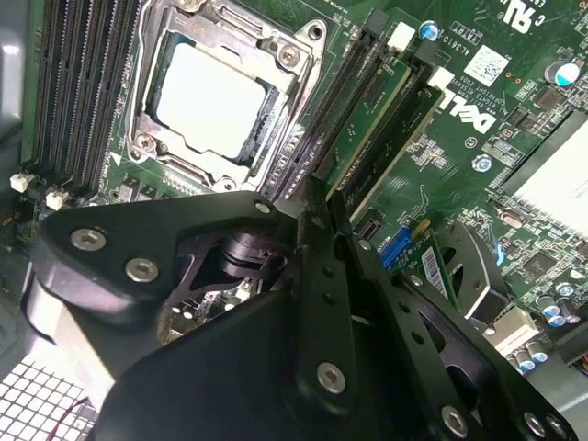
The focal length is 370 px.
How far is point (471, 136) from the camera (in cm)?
16.0
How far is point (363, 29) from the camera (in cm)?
13.4
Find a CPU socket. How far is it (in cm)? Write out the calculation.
Location: (225, 80)
Opposite edges: (134, 78), (302, 112)
Span in the image = √((302 - 134)² + (112 - 78)²) = 171 px
True span ≈ 7.9 cm
Distance from the camera = focal length · true span / span in the image = 370 · 7.9 / 171 = 17.1 cm
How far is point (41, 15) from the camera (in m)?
0.160
